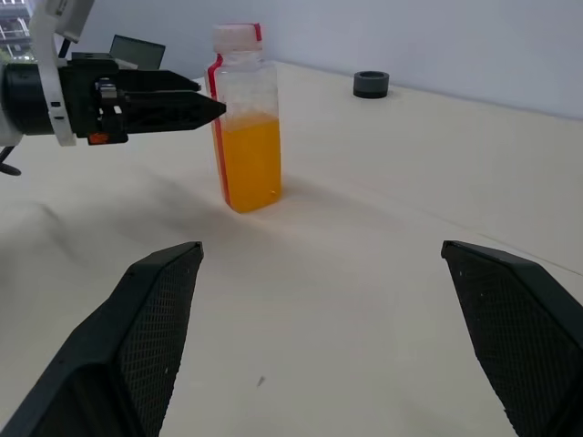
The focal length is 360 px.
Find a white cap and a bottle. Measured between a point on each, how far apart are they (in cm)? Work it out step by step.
White cap: at (230, 36), depth ≈ 25.8 cm
Bottle: at (241, 81), depth ≈ 27.7 cm
Gap across the image ≈ 2.6 cm
Depth gap = 27.7 − 25.8 = 1.9 cm
Total distance = √(gap across the image² + depth gap²) = √(2.6² + 1.9²) = 3.2 cm
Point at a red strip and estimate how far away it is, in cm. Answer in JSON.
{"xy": [217, 64], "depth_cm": 26.7}
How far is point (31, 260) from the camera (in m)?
0.30
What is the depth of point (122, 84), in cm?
25.7
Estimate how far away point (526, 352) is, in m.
0.07
